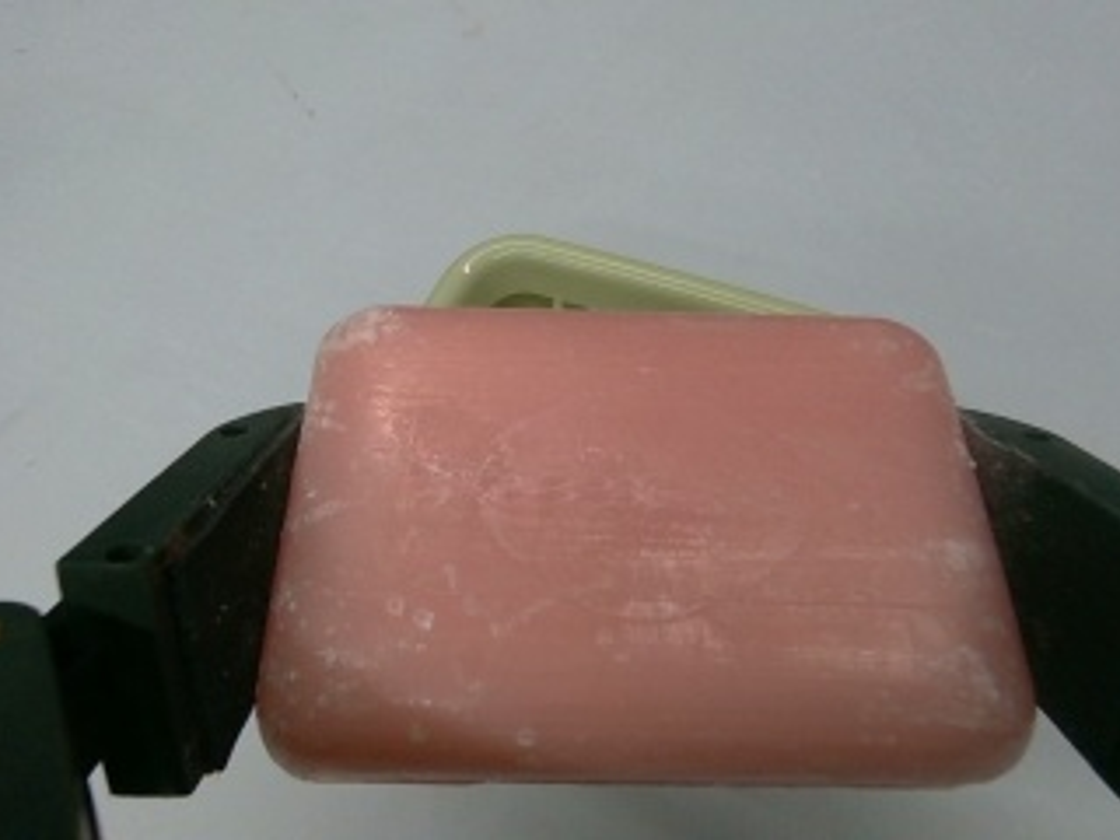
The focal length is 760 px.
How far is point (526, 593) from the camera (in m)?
0.07
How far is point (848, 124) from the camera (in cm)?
24.4
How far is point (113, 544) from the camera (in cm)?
6.5
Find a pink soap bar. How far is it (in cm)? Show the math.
Position in the image: (638, 572)
Endpoints: (286, 542), (993, 550)
Apparent size = √((993 - 286)² + (550 - 542)²) = 707 px
Real size ≈ 7.1 cm
Depth = focal length · real size / apparent size = 760 · 7.1 / 707 = 7.6 cm
